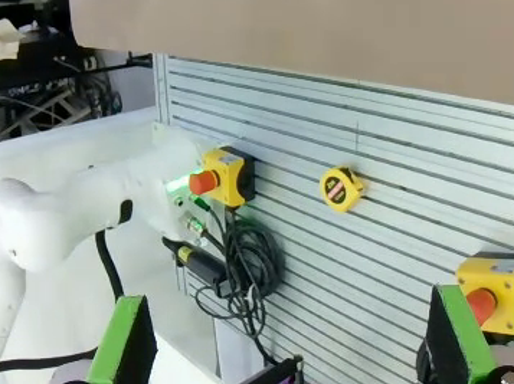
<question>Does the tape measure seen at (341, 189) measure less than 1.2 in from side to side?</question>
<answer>No</answer>
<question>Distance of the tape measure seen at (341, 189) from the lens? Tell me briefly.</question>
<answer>Looking through the camera, the tape measure seen at (341, 189) is about 70.7 cm away.</answer>
